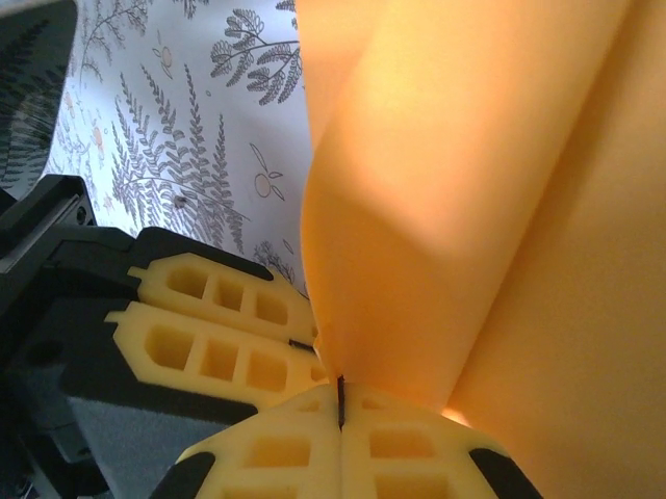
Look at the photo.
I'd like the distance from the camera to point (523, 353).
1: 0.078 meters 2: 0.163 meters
1: 0.078 meters
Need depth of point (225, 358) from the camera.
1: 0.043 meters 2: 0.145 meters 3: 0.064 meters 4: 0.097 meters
4: 0.097 meters
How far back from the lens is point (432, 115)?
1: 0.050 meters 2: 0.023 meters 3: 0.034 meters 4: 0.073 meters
4: 0.073 meters
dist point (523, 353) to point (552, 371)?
0.006 meters
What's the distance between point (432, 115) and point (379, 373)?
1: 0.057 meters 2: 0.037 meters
1: 0.057 meters
